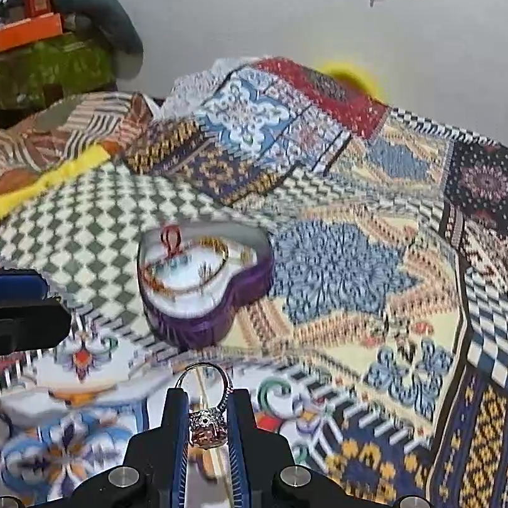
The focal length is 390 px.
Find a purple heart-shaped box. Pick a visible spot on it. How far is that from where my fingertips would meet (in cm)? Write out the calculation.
Where the fingertips would meet: at (202, 413), depth ≈ 12.9 cm
Purple heart-shaped box: at (189, 320), depth ≈ 24.2 cm
Forward = object depth − fingertip depth = 24.2 − 12.9 = 11.3 cm
Right of the fingertips ≈ -0.7 cm
Down from the fingertips ≈ -2.7 cm
Distance = √(forward² + right² + down²) = √(11.3² + (-0.7)² + (-2.7)²) = 11.6 cm
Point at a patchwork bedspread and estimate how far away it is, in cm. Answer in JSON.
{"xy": [427, 346], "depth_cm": 21.1}
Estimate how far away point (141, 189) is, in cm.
38.3
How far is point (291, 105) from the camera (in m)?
0.533
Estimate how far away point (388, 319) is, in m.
0.233
